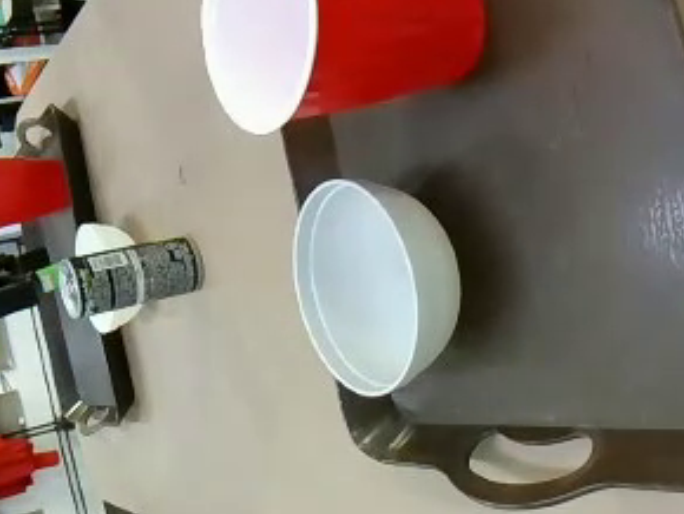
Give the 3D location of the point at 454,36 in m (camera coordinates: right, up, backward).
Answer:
(0.052, 0.103, -0.388)

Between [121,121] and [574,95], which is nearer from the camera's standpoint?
[574,95]

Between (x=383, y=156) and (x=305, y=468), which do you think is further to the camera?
(x=305, y=468)

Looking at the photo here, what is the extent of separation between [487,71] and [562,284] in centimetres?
10.8

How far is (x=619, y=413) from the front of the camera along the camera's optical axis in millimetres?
371

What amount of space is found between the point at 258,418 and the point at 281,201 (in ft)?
0.637

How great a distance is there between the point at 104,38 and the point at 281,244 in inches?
14.42

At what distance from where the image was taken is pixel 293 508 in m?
0.660

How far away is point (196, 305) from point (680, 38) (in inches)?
20.76

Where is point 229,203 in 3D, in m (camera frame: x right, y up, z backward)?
(-0.087, 0.042, -0.665)

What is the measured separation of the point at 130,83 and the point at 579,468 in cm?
58.6

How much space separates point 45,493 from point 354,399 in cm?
453.0

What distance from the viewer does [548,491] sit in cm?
37.3

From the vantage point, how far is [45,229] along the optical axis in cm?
111.7

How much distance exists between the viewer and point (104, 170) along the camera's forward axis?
2.953 feet

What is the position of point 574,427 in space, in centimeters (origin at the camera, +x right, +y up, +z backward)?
(11.2, -8.0, -39.5)

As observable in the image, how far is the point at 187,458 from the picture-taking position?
847mm

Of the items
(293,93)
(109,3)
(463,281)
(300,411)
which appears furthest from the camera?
(109,3)

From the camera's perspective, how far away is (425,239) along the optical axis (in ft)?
1.319

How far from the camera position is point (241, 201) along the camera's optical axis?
650 millimetres

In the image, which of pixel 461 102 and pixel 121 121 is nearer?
pixel 461 102

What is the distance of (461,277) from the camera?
44.8cm

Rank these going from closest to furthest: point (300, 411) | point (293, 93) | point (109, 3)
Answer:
point (293, 93) → point (300, 411) → point (109, 3)
